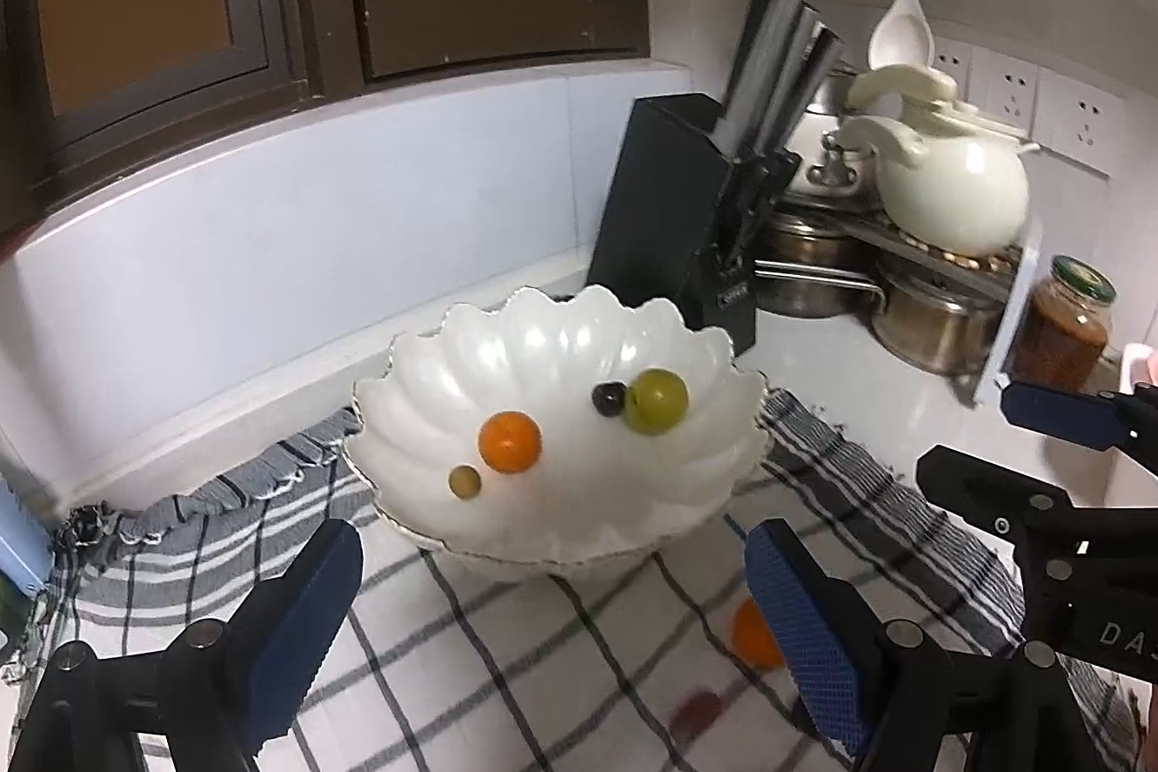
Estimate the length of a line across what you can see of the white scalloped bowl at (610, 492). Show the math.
Real size ≈ 26.8 cm
Edges: (347, 441), (756, 425)
Size in pixels = sqrt((756 - 347)^2 + (441 - 425)^2) = 409 px
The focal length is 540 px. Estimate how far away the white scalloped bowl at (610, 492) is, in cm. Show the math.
Distance = focal length * real size / size in pixels = 540 * 26.8 / 409 = 35.4 cm
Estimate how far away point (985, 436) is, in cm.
36.9
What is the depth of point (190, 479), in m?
0.376
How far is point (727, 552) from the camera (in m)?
0.316
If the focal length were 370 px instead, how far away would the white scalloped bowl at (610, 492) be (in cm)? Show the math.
Distance = focal length * real size / size in pixels = 370 * 26.8 / 409 = 24.2 cm
